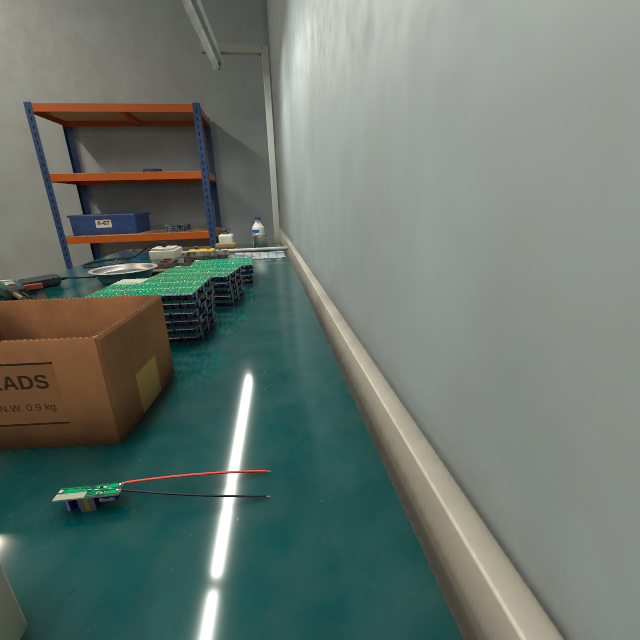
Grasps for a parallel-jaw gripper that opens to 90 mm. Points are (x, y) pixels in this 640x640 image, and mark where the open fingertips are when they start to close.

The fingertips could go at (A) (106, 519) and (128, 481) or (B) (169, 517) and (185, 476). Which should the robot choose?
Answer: A

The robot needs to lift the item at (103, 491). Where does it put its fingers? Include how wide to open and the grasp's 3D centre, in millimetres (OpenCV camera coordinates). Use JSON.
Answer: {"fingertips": [[86, 526], [137, 478]], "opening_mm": 45, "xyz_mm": [-150, 131, 257]}

